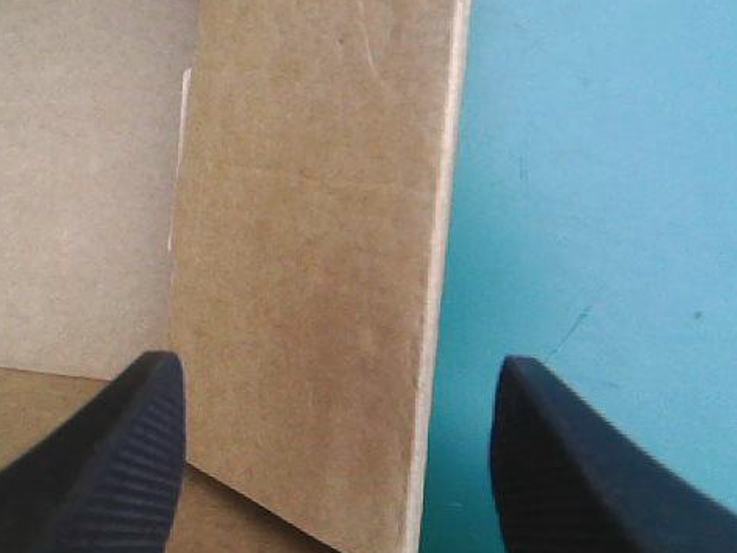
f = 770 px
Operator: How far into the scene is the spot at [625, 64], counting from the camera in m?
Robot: About 0.267 m.
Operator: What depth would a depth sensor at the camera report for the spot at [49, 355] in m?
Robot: About 0.263 m.
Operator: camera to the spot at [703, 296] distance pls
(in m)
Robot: About 0.273 m.
